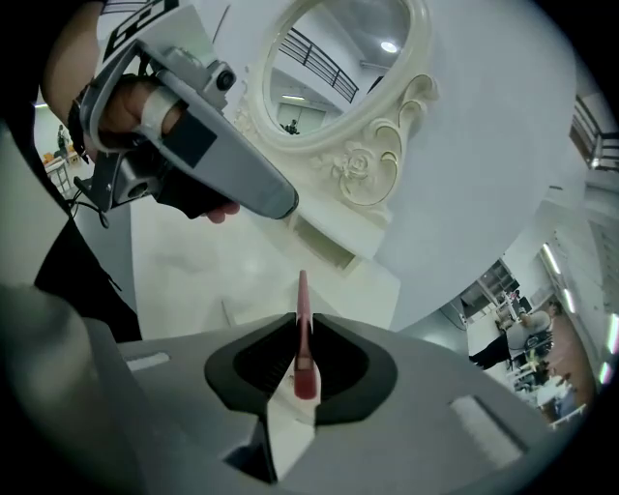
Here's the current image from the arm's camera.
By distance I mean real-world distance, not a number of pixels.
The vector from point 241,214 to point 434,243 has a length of 46.7 cm.
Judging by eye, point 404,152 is 22.0 cm from the camera.
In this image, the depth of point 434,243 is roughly 28.2 cm.
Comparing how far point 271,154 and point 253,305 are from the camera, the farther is point 271,154.
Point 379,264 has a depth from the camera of 37.0 cm.
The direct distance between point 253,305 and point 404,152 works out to 37.1 cm.
